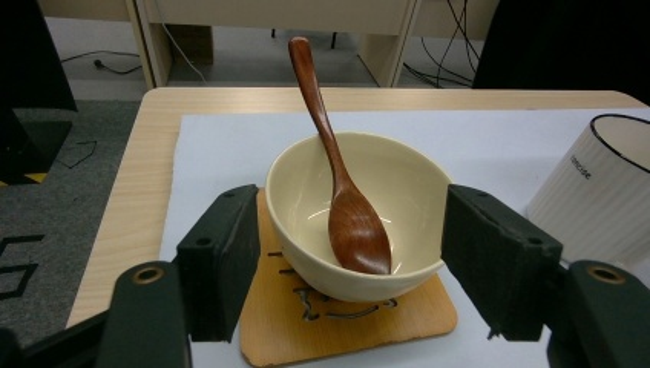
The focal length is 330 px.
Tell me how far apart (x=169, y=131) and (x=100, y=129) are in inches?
48.58

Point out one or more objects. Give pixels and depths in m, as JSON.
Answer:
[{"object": "bowl", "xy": [307, 223], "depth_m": 0.241}, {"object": "coaster", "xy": [399, 318], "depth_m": 0.213}, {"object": "spoon", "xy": [348, 207], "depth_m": 0.220}]

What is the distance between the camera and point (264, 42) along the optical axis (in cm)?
219.8

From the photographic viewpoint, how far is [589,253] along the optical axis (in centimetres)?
24.8

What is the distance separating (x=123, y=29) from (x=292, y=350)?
248.6cm

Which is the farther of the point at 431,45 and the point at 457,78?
the point at 431,45

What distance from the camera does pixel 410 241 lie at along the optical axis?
238 mm

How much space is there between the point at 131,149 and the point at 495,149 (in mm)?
394

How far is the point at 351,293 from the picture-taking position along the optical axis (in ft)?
0.59

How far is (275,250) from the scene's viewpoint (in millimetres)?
240

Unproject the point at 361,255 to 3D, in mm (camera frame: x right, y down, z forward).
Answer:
(23, 43, 204)

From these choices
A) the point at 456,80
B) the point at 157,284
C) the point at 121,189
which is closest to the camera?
the point at 157,284

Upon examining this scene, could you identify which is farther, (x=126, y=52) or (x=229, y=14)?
(x=126, y=52)

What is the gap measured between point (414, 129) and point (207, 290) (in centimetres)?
35.4

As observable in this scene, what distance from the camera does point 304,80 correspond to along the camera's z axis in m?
0.24

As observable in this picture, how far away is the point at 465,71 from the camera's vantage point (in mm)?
2188

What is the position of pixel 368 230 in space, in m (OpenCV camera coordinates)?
(0.028, 0.029, 0.212)

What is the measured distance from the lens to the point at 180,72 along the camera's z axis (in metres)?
1.77
